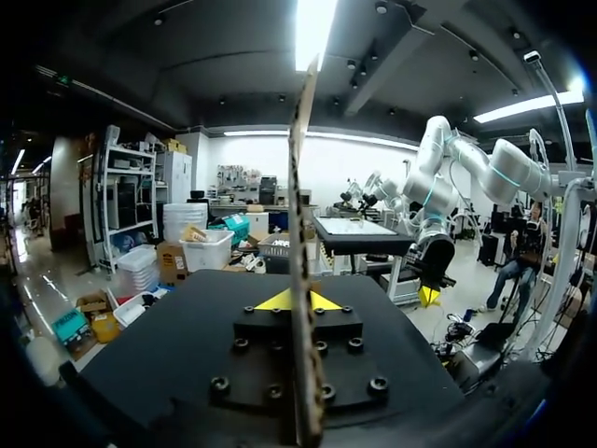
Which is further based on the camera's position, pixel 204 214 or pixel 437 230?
pixel 204 214

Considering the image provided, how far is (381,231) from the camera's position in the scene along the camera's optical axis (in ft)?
5.085

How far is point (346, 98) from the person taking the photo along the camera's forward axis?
3.691 metres

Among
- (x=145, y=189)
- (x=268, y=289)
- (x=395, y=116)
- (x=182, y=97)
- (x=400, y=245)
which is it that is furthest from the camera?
(x=395, y=116)

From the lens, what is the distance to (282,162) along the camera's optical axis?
4.926 m

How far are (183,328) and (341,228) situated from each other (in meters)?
1.526

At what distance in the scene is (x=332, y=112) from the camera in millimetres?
4305

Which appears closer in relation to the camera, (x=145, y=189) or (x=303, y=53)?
(x=303, y=53)

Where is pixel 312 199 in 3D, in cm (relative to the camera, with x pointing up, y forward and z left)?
(51.3, 502.4, -30.5)

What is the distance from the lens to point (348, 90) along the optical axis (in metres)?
3.439

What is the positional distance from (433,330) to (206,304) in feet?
5.687

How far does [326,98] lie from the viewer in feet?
13.036

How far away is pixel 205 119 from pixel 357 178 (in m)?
4.340

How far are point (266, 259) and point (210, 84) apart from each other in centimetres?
397.3

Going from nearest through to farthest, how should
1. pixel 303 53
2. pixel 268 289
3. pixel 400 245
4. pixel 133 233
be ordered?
pixel 268 289, pixel 400 245, pixel 303 53, pixel 133 233

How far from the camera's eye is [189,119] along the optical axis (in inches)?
158.27

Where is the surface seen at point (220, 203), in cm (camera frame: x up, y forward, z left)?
(39.3, 447.3, 191.5)

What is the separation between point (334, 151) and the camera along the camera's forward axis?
197.58 inches

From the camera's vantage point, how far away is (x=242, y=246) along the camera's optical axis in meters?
1.569

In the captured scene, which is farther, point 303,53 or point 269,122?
point 269,122

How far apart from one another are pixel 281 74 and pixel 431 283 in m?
4.003

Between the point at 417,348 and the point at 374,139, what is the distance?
547.6 cm

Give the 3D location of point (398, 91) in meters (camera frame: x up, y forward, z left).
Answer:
(2.705, 3.153, -2.095)
